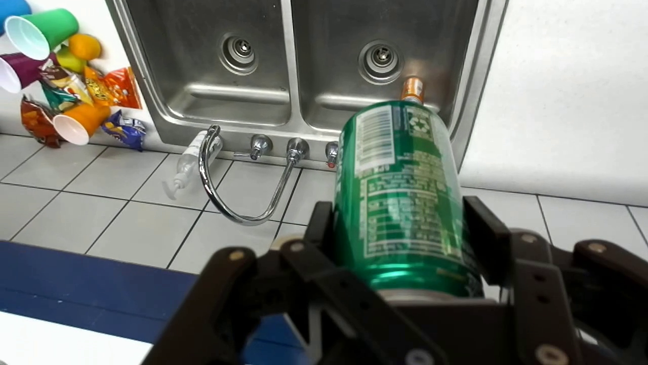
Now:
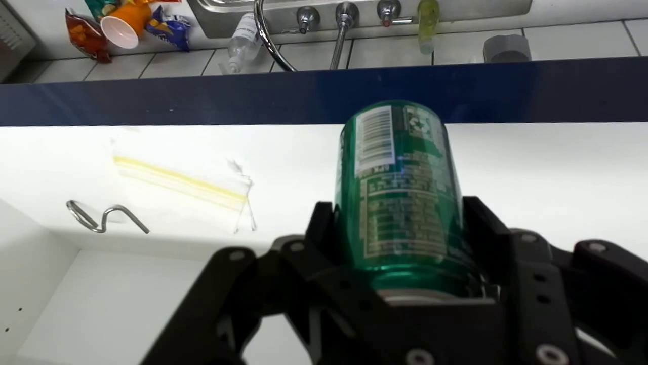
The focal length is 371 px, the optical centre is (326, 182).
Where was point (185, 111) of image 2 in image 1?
[69, 307]
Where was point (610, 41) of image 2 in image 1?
[525, 212]
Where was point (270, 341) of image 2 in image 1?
out of view
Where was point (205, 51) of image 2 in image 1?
[158, 153]
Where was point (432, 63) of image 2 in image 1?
hidden
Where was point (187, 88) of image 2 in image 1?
[81, 275]
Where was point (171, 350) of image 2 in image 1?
on the gripper
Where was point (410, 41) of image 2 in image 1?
hidden
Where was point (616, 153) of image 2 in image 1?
out of view
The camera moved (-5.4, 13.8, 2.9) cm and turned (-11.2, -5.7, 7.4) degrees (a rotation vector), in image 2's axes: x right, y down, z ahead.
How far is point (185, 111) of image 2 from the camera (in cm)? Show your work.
Match in image 1: (69, 307)
Lens distortion: small
Corrected for the turn = (69, 307) rotated by (11.2, 5.7, -7.4) degrees = (143, 252)
Parallax in y = 252 - 111 = 141 px
Pixels from centre = 252 - 182 = 70 px
Depth = (focal length * move down - pixels from centre * move ahead) / parallax = (371 * 13.8 - 70 * 2.9) / 141 = (5119.8 - 203) / 141 = 4916.8 / 141 = 34.9 cm
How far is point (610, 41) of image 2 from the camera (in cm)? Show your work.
Match in image 1: (525, 212)
Lens distortion: small
Corrected for the turn = (525, 212) rotated by (11.2, 5.7, -7.4) degrees = (575, 109)
Parallax in y = 109 - 41 = 68 px
Pixels from centre = 109 - 182 = -73 px
Depth = (focal length * move down - pixels from centre * move ahead) / parallax = (371 * 13.8 - (-73) * 2.9) / 68 = (5119.8 - (-211.7)) / 68 = 5331.5 / 68 = 78.4 cm
